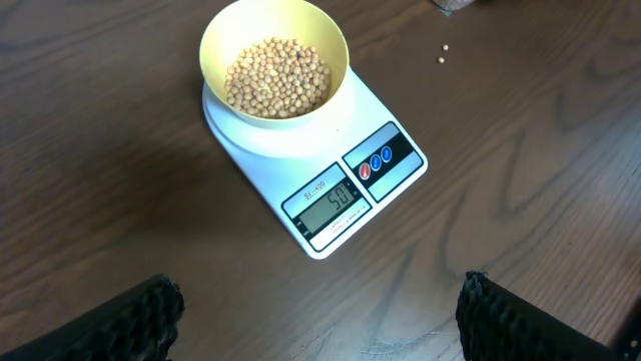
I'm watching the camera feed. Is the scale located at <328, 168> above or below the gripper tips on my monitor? Above
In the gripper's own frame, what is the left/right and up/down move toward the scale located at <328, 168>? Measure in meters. 0.004 right, 0.050 down
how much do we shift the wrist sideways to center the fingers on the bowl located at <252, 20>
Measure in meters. 0.062 left
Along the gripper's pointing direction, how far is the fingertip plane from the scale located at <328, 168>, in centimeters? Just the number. 20.5
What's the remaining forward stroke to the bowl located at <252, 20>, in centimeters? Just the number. 24.4
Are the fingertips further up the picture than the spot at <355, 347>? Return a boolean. True
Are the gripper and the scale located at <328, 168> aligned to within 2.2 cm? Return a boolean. False
